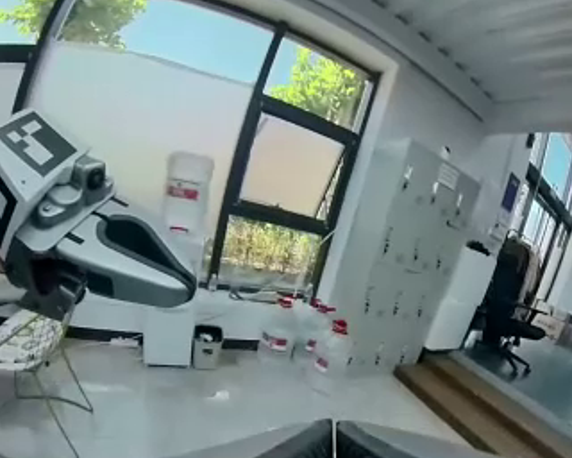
The point at (292, 215) is how far from the camera (m)? Number only.

2.82

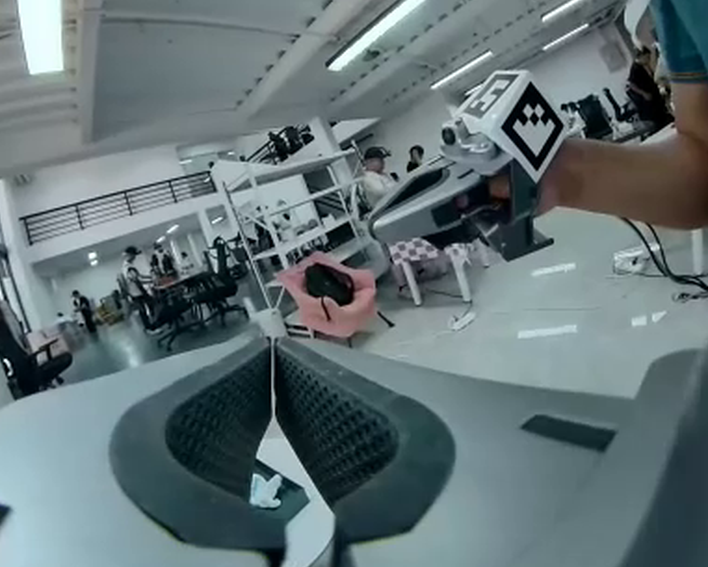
The point at (140, 352) is how far from the camera (m)? Number only.

3.78

